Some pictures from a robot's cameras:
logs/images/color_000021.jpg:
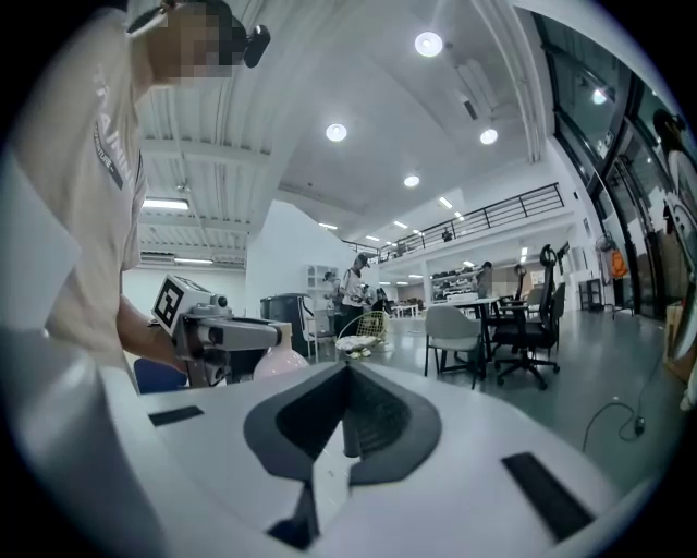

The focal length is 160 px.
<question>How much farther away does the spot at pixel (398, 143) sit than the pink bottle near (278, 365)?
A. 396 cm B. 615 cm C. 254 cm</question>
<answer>A</answer>
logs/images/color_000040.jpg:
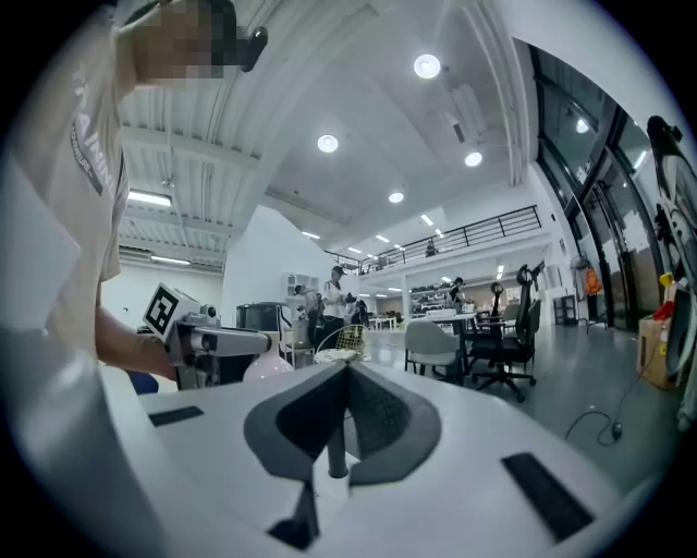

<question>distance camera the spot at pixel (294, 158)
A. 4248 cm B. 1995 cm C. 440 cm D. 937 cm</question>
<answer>C</answer>
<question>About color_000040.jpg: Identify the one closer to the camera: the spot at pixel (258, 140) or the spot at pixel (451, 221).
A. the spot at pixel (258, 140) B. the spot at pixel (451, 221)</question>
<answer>A</answer>
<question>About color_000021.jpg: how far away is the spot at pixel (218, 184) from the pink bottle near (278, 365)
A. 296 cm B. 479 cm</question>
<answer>A</answer>
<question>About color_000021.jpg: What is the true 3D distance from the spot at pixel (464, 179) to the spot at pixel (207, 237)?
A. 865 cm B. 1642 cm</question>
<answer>A</answer>
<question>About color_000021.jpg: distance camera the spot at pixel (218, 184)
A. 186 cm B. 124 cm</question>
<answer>A</answer>
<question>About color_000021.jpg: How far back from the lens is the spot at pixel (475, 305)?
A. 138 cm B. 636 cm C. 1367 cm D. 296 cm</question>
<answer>A</answer>
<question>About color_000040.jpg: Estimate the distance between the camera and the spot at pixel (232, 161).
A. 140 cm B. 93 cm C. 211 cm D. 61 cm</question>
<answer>A</answer>
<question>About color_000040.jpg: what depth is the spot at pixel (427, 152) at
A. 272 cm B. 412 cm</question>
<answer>B</answer>
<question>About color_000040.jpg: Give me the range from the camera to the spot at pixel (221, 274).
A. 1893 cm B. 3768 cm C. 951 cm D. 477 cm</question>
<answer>D</answer>
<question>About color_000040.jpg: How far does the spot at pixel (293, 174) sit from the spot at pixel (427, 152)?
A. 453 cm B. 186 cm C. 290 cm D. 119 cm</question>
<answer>A</answer>
